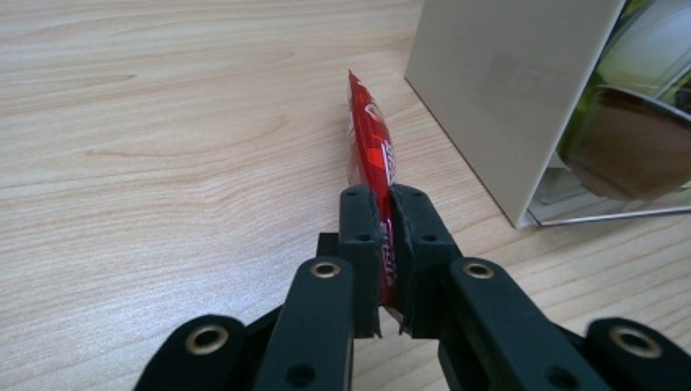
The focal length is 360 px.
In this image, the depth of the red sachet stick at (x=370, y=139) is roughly 123 millimetres.
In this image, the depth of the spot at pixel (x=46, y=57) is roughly 205 millimetres.
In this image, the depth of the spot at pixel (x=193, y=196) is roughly 162 millimetres.
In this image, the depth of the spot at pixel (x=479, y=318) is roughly 54 millimetres.
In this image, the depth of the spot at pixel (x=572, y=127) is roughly 145 millimetres.
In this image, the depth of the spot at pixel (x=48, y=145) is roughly 168 millimetres.
